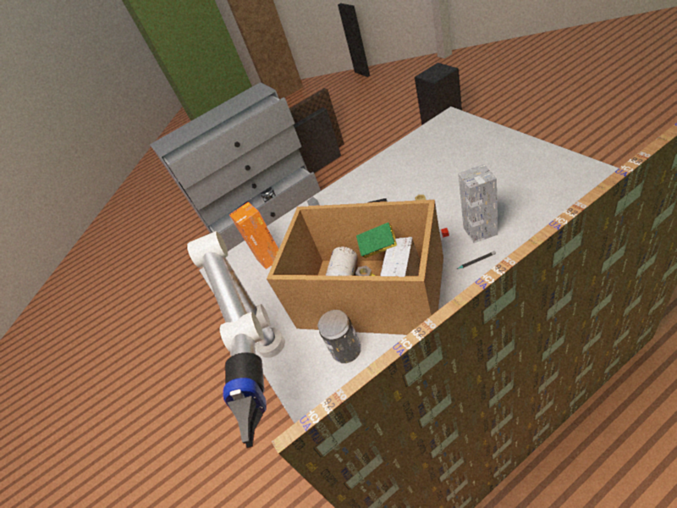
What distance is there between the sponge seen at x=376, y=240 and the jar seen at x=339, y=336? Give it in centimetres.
26.8 centimetres
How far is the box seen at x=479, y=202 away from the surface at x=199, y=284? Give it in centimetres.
178.1 centimetres
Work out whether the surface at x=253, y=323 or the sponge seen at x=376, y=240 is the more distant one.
the sponge seen at x=376, y=240
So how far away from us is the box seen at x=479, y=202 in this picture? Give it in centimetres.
113.8 centimetres
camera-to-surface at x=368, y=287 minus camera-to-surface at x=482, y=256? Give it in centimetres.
-20.6 centimetres
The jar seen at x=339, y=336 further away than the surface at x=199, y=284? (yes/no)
no
